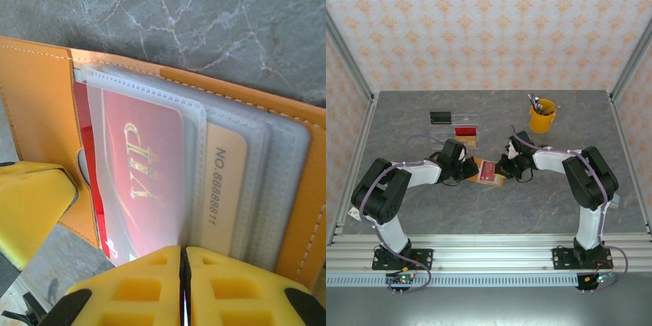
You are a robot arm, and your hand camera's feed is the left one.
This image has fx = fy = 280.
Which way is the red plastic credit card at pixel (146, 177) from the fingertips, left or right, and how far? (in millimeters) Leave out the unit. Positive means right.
-14

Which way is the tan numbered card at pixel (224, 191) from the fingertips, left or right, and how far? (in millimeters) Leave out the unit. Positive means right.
+9

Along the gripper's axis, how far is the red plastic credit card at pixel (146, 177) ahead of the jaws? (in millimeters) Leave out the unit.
11

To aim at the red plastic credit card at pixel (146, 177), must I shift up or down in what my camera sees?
up

